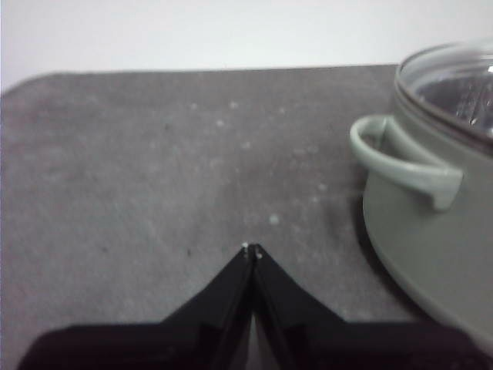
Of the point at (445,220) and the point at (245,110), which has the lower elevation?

point at (245,110)

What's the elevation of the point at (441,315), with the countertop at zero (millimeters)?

33

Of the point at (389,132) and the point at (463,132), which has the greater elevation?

point at (463,132)

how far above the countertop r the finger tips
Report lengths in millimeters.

119

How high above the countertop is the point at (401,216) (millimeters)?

72

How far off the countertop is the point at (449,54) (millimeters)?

137

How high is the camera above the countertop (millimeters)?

217

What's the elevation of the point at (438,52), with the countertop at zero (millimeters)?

140

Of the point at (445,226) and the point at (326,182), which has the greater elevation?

point at (445,226)

